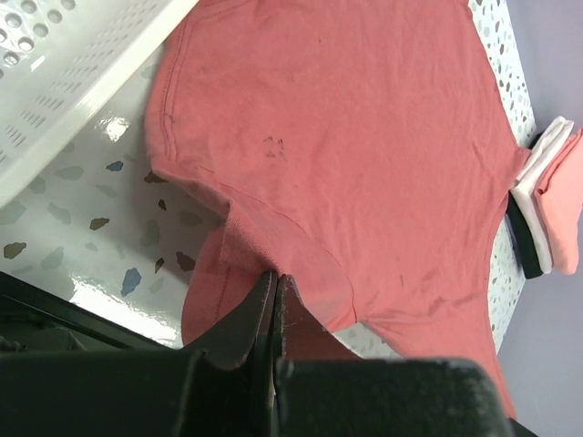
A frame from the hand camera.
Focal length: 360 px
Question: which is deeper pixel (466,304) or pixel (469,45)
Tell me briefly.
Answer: My answer is pixel (466,304).

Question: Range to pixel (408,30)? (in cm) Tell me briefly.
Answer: 43 cm.

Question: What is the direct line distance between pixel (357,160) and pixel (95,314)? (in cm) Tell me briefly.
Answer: Approximately 29 cm.

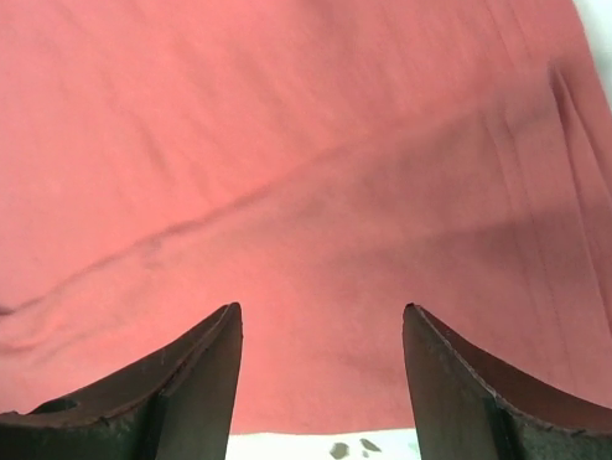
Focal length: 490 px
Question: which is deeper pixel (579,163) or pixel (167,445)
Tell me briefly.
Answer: My answer is pixel (579,163).

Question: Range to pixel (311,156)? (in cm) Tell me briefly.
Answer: 19 cm.

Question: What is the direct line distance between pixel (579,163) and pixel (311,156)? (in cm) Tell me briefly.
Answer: Approximately 9 cm.

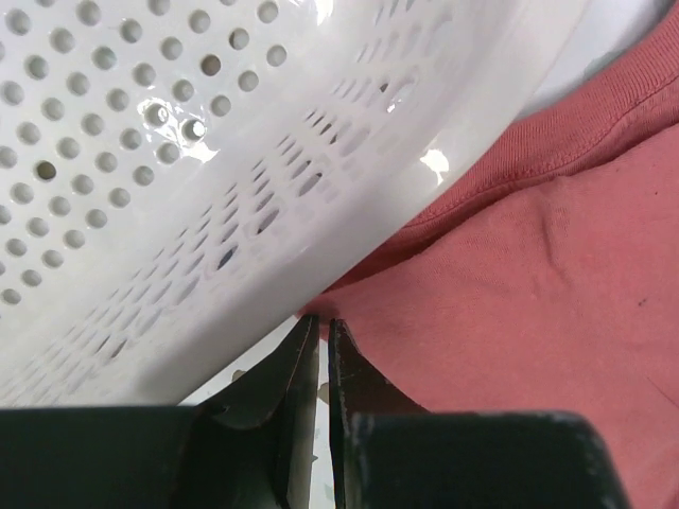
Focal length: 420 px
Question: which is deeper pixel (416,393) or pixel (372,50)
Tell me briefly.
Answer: My answer is pixel (416,393).

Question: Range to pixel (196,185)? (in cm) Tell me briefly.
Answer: 14 cm.

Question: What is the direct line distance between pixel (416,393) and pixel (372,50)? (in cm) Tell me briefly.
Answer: Approximately 13 cm.

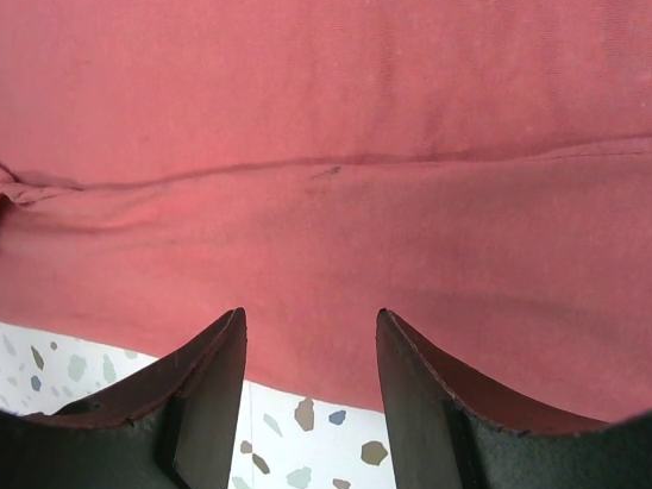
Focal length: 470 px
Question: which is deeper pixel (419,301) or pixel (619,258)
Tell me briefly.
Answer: My answer is pixel (419,301).

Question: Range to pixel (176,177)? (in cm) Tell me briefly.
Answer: 24 cm.

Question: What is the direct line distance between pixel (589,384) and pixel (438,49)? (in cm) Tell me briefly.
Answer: Approximately 14 cm.

